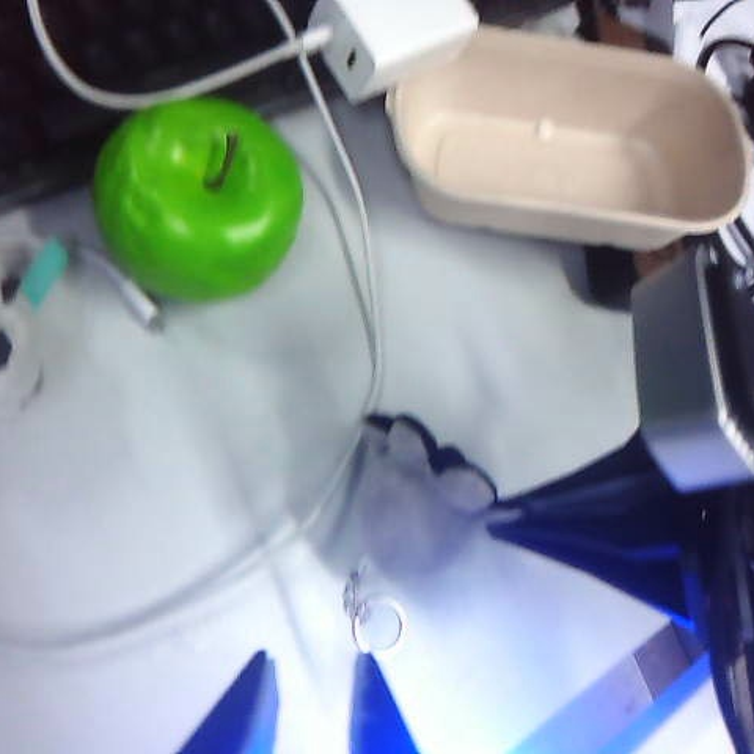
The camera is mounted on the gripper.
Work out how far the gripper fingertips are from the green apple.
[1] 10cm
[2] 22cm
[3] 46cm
2
